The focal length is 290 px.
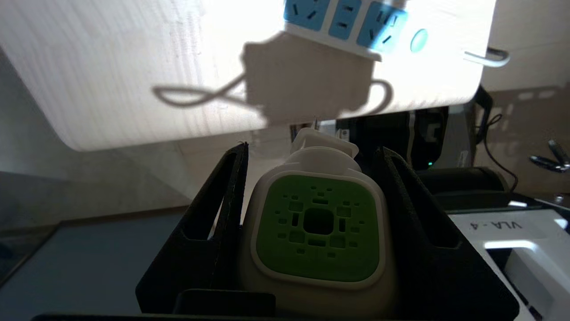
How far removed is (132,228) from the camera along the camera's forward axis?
1213 mm

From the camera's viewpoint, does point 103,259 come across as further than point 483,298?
Yes

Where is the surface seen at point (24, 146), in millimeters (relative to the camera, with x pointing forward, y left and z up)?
(1234, 1115, 80)

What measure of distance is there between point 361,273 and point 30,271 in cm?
142.7

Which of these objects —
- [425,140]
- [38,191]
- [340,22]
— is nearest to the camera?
[340,22]

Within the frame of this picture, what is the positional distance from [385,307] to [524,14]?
4.420 feet

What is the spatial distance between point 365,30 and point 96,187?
4.818 ft

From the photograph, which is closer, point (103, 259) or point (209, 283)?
point (209, 283)

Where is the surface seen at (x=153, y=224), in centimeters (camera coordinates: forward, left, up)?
(122.3, 55.5, -25.4)

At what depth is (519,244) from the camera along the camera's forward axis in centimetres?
37.3

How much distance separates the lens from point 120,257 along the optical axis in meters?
1.084

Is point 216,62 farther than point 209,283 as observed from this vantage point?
Yes

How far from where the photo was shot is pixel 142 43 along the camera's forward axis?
0.962 feet

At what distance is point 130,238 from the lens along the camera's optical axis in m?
1.167

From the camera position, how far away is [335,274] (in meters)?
0.073

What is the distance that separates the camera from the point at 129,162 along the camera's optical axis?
1265 mm

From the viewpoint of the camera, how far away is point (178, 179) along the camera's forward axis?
1.313 m

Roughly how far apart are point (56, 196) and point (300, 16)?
1.624m

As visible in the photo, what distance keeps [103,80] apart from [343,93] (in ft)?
0.853

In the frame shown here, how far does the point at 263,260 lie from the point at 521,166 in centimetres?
165.6

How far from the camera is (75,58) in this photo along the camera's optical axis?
0.299m

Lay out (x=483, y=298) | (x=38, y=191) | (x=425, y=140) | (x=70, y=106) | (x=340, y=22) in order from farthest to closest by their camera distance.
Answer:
1. (x=38, y=191)
2. (x=425, y=140)
3. (x=70, y=106)
4. (x=340, y=22)
5. (x=483, y=298)

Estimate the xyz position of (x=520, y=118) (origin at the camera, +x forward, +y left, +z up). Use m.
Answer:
(1.197, -0.985, 0.192)
